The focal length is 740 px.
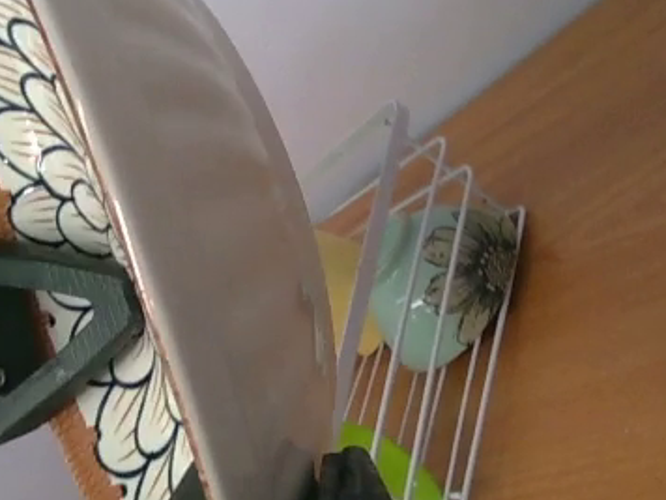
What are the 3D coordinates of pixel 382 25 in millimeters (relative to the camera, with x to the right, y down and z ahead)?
(39, -183, 596)

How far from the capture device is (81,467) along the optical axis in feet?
0.733

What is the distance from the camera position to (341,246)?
1.793 ft

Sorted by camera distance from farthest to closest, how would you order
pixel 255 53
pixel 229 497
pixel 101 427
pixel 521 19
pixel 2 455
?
pixel 2 455 > pixel 255 53 > pixel 521 19 > pixel 101 427 > pixel 229 497

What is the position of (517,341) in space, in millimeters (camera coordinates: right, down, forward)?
(108, 54, 448)

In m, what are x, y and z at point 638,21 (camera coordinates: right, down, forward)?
(0.193, -0.145, 0.480)

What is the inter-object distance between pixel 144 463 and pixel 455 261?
265mm

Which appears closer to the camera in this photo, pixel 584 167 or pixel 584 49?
pixel 584 167

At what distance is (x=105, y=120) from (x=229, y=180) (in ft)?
0.075

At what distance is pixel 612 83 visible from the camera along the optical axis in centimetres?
47.5

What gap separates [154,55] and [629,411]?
1.089 feet

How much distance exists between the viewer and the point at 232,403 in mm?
74

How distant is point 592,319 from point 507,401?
6.9 centimetres

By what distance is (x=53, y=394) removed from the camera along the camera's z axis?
0.701ft

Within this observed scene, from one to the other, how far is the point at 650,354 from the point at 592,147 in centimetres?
15.5

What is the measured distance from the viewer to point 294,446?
8.7cm

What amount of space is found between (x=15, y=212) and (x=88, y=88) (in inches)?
6.89

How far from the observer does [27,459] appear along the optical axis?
88.3 centimetres

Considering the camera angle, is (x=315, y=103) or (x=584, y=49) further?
(x=315, y=103)

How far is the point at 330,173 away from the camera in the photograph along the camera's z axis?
0.789m

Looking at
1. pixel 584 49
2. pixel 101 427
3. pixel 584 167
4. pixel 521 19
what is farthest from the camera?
pixel 521 19

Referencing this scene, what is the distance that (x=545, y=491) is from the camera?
379mm

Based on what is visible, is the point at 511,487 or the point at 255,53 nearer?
the point at 511,487
